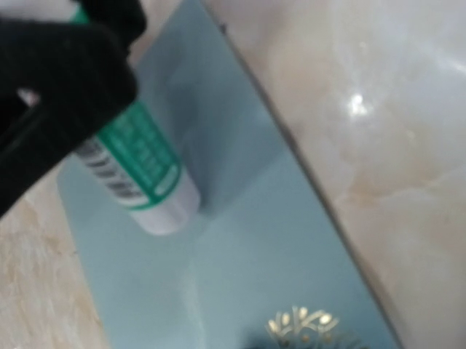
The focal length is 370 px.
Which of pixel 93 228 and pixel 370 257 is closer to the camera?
pixel 370 257

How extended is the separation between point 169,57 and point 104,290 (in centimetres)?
9.5

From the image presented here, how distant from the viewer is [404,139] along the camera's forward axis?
0.07 meters

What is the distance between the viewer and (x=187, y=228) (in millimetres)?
111

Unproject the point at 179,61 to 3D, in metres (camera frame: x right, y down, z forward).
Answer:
(-0.016, -0.036, 0.114)

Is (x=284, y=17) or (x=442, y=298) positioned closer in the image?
(x=442, y=298)

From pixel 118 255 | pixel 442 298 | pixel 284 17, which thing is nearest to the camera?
pixel 442 298

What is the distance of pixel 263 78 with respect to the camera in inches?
3.69

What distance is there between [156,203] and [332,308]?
0.158ft

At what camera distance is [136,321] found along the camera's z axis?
0.13 meters

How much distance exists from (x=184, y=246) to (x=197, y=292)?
0.01 m

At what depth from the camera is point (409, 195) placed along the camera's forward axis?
0.233ft

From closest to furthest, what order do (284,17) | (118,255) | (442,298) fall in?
1. (442,298)
2. (284,17)
3. (118,255)

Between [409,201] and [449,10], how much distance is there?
40 millimetres

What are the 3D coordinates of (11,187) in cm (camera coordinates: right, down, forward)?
(-4.1, 0.2, 6.4)

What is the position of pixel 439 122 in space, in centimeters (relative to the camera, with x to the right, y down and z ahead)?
(4.1, -1.0, 6.7)

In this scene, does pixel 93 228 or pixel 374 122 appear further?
pixel 93 228

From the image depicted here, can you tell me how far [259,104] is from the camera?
9.4 cm

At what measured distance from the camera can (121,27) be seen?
0.244 feet

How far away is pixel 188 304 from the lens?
0.11 meters

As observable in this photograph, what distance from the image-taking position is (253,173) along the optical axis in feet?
0.31

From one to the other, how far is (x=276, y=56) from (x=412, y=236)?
0.176 ft

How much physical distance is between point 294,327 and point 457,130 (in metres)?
0.06
